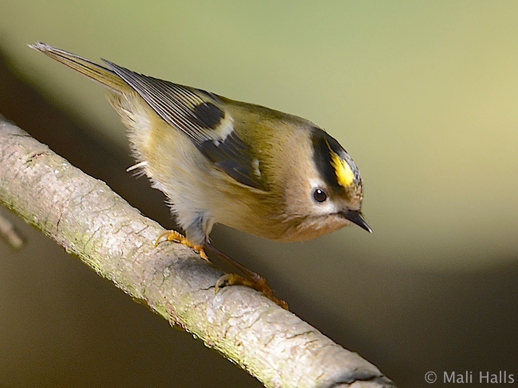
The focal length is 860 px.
Q1. In this photo, does the bird seen at column 228, row 161 lie less than 39 centimetres from the point the shot was taken from? Write 1 for yes and 0 for no.
A1. 1

Q2. Depth estimate for the spot at column 321, row 248, please.
A2. 22.2 centimetres

Q3. I wonder if the spot at column 110, row 308 is further away from the camera than the spot at column 211, row 208. Write 1 for yes and 0 for no.
A3. 1

